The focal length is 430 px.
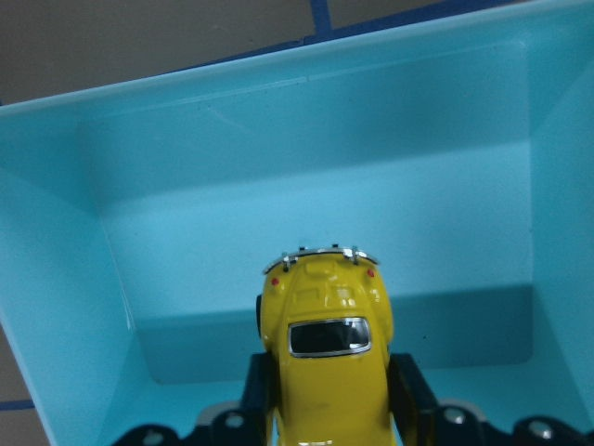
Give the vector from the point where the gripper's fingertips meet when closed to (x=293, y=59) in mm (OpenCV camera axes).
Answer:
(-14, -126, 16)

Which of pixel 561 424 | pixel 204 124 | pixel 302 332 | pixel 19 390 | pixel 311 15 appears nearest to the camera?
pixel 561 424

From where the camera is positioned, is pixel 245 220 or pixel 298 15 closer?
pixel 298 15

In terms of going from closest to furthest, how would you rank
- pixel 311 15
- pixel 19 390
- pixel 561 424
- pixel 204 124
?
1. pixel 561 424
2. pixel 311 15
3. pixel 204 124
4. pixel 19 390

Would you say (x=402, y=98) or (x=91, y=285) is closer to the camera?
(x=402, y=98)

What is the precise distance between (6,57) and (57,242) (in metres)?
0.136

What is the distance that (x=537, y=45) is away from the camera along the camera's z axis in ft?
0.772

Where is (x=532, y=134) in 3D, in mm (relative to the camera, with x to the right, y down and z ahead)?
(139, -52, 259)

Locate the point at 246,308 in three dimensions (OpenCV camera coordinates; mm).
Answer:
(-43, 67, 325)

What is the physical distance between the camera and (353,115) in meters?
0.271

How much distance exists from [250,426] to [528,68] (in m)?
0.245

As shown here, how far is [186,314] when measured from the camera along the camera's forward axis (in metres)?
0.334

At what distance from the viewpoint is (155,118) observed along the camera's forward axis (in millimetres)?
289

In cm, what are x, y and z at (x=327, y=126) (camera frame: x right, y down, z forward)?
(1.6, -6.0, 27.5)

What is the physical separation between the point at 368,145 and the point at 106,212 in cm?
19.7

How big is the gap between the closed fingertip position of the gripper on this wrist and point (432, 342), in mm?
176

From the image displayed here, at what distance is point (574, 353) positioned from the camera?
0.250m

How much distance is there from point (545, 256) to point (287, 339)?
204 millimetres

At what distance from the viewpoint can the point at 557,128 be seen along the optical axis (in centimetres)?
23.1

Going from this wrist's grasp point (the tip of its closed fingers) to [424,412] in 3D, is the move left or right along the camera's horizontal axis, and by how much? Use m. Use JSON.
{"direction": "right", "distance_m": 0.023}

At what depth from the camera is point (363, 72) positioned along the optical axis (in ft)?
0.861

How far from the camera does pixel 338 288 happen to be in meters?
0.145

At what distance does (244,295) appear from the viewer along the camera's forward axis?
0.322m

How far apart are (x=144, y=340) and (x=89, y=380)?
0.058m

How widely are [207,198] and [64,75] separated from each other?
12.8cm

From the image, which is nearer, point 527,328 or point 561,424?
point 561,424

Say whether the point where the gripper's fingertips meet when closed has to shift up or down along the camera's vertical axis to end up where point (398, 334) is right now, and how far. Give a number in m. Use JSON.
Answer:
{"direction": "down", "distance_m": 0.023}
